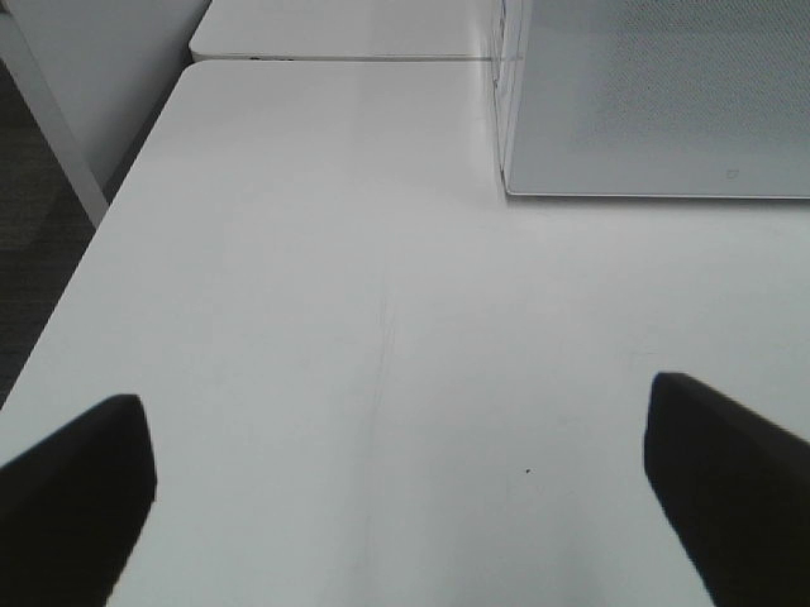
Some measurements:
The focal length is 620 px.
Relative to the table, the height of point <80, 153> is 2.4 centimeters.
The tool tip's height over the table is 25.6 centimeters.
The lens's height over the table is 36.7 centimeters.
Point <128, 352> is 0.0 centimeters above the table.
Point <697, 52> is 14.0 centimeters above the table.
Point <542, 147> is 6.3 centimeters above the table.
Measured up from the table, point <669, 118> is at 8.7 centimeters.
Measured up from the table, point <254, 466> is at 0.0 centimeters.
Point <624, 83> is 11.6 centimeters above the table.
